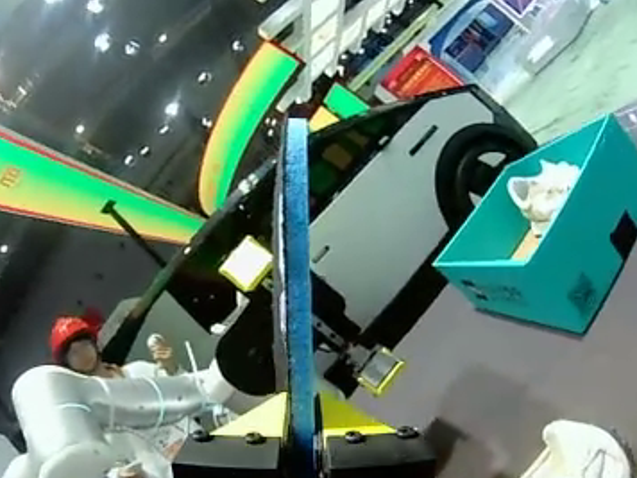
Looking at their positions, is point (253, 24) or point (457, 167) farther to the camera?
point (253, 24)

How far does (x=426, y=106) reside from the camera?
2.855 meters

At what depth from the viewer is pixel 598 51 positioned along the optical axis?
3503 millimetres

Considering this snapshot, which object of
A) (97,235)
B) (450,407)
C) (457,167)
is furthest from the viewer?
(97,235)

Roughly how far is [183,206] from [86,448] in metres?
6.666

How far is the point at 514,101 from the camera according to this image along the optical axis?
5792 mm

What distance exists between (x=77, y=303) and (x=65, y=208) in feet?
5.642

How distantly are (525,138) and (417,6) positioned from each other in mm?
5921

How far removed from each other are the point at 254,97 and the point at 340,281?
15.037 feet

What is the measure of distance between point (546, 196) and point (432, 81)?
706.0 centimetres

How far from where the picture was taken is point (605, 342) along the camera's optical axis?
13.57 inches

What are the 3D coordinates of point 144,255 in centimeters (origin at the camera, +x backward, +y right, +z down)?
(-597.0, -295.9, 25.0)

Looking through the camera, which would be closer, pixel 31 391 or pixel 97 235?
pixel 31 391

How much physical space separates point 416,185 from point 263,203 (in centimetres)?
117.3

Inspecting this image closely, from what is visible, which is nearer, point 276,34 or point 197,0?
point 197,0

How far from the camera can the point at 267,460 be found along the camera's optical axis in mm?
74

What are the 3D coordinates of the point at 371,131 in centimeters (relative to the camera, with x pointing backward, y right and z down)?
(-288.2, 41.6, -84.5)

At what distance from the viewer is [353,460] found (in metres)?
0.074

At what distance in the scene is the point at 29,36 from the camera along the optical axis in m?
3.540

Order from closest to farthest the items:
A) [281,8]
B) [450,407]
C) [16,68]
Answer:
[450,407]
[16,68]
[281,8]

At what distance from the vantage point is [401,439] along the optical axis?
82 mm

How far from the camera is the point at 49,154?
4704mm

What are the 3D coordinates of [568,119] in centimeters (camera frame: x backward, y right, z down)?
(-331.0, 269.7, -132.2)
